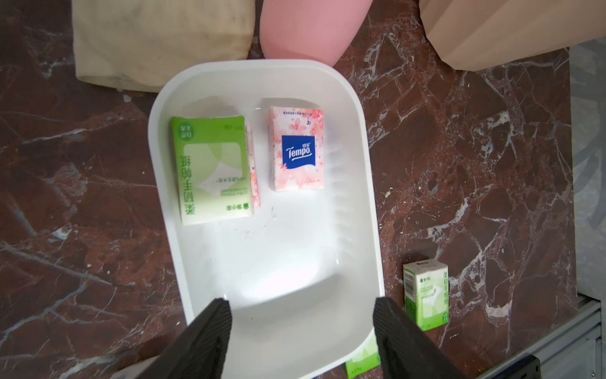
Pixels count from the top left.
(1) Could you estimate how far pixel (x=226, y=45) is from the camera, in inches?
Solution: 7.9
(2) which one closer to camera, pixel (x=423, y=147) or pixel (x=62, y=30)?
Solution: pixel (x=62, y=30)
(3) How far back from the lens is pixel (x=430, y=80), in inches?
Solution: 11.2
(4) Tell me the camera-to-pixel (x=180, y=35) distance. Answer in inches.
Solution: 7.5
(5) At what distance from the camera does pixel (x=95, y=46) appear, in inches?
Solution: 6.7
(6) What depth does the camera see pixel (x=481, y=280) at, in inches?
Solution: 13.2
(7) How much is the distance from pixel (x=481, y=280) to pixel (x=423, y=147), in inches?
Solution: 9.0
